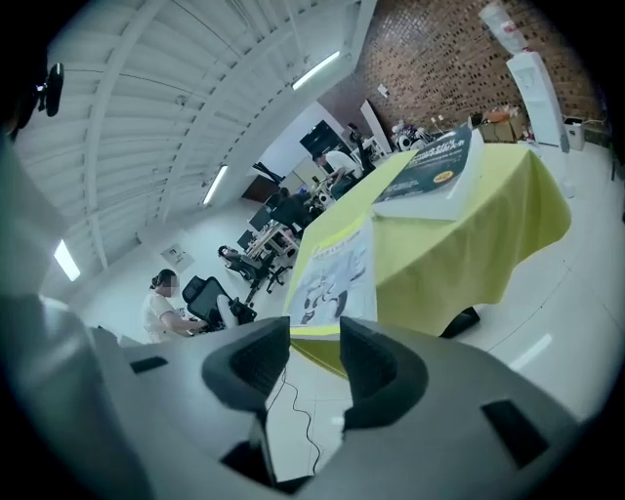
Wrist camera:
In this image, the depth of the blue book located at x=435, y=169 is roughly 20.2 cm.
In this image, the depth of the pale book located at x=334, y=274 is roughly 26.3 cm.
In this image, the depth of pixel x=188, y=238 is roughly 289.4 cm.
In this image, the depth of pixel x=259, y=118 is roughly 267.0 cm.
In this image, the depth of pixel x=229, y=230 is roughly 412.8 cm.
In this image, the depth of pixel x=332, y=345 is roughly 27.0 cm.
